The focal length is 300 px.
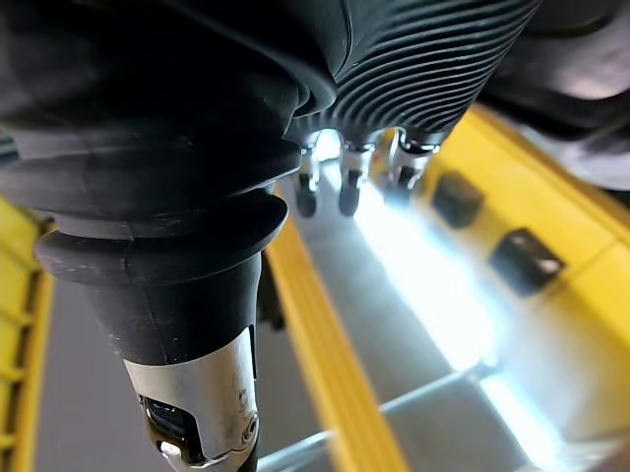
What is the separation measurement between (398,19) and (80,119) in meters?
0.070

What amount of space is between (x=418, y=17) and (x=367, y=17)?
0.014 m

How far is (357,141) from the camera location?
0.129m

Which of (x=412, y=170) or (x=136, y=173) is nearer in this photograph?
(x=136, y=173)

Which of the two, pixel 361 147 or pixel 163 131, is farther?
pixel 361 147

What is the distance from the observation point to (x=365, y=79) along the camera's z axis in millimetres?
87

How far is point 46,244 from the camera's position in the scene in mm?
62

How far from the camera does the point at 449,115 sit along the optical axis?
0.346ft

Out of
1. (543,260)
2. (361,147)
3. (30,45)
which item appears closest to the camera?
(30,45)

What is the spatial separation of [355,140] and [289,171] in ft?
0.220

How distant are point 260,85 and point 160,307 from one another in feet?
0.174

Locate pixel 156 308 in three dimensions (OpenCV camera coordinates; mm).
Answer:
(-35, 14, 69)

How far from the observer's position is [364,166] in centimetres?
17.0

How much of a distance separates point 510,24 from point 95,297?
120 millimetres

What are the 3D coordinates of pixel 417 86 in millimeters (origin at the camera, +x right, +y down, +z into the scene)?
(34, -49, 91)

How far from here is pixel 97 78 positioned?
0.141 ft

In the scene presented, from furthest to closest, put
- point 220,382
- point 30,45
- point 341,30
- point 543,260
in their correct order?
point 543,260 → point 220,382 → point 341,30 → point 30,45

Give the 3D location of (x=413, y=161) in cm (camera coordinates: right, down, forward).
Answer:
(5.2, -4.2, 14.6)

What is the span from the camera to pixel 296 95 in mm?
70

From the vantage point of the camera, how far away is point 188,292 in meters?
0.068

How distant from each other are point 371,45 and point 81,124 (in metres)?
0.068

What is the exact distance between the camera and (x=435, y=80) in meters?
0.089

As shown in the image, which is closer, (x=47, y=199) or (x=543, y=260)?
(x=47, y=199)
